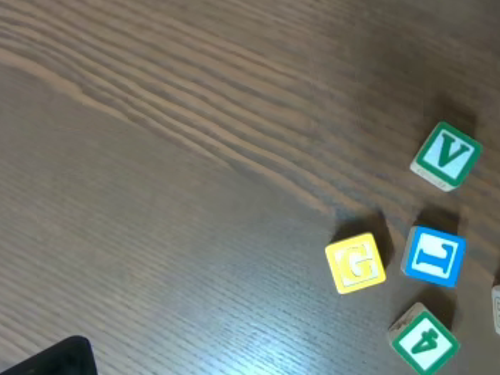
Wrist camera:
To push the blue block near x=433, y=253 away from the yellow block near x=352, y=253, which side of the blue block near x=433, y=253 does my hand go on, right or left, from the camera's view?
Left.

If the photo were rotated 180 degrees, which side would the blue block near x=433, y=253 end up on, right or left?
Left.

